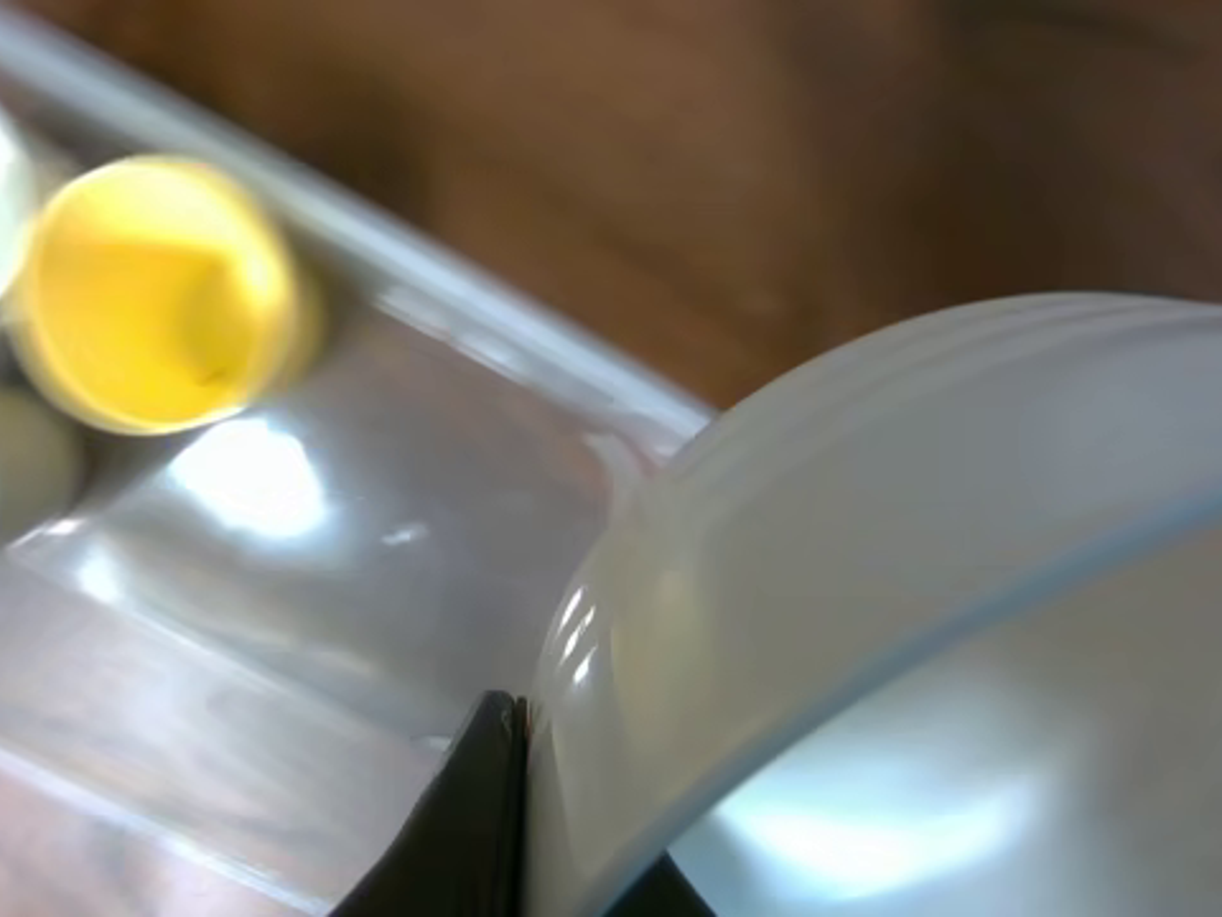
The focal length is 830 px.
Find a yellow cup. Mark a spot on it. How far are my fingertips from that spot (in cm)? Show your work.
Where the fingertips would meet: at (522, 759), depth ≈ 9.5 cm
Yellow cup: at (161, 309), depth ≈ 30.6 cm
Ahead = object depth - fingertip depth = 30.6 - 9.5 = 21.1 cm
Right of the fingertips ≈ -13.5 cm
Down from the fingertips ≈ -8.9 cm
Total distance = √(ahead² + right² + down²) = √(21.1² + (-13.5)² + (-8.9)²) = 26.6 cm
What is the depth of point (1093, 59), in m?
0.33
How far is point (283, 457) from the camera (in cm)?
32.9
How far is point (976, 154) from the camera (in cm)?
33.1
